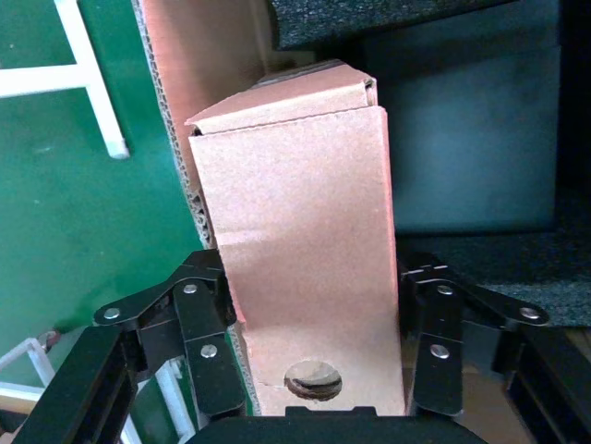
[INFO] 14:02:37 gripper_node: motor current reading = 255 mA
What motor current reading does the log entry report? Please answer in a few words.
255 mA

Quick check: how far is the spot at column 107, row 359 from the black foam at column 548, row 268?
14.5 inches

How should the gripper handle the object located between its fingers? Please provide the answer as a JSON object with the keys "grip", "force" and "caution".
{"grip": "hold by the two opposite sides", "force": "gentle", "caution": "avoid crushing the cardboard"}

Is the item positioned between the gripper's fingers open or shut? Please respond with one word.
Shut

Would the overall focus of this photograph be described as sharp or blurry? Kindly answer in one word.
Sharp

